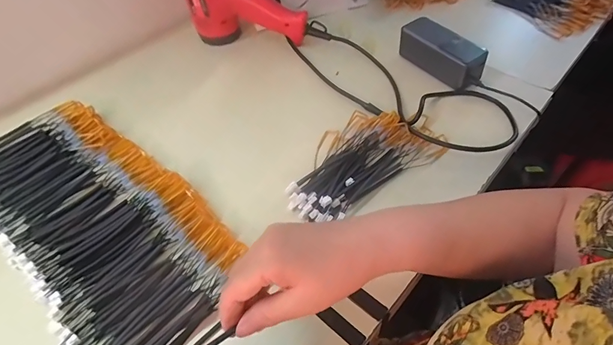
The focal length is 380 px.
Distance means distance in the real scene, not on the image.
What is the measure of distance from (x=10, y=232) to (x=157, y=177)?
0.157m

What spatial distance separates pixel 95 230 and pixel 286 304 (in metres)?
0.278

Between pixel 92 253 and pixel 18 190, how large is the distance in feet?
0.482

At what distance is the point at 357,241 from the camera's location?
0.263m

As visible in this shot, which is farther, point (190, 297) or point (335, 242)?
point (190, 297)

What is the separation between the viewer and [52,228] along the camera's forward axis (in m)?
0.449

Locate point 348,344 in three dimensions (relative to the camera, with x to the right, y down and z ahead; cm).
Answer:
(4.0, 15.5, 33.6)

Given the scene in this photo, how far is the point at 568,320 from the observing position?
7.79 inches

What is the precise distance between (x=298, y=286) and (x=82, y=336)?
0.235 metres

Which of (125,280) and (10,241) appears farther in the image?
(10,241)

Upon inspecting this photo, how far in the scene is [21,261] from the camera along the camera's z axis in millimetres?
422

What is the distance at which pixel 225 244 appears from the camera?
0.405 m

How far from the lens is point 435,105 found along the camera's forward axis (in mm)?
504

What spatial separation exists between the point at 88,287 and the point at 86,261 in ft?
0.100

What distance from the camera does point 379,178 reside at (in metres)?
0.439

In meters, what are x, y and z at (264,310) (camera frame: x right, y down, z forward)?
(-0.028, 0.098, 0.271)

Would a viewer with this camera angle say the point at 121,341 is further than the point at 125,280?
No

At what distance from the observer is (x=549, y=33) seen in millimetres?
607

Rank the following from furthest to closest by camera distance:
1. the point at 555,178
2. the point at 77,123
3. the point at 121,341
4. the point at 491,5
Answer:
the point at 555,178, the point at 491,5, the point at 77,123, the point at 121,341

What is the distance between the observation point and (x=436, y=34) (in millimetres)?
542

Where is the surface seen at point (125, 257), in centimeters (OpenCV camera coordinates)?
(-18.4, 8.8, 41.5)

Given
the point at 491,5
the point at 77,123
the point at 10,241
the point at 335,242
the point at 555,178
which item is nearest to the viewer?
the point at 335,242

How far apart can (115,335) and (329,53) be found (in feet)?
1.541
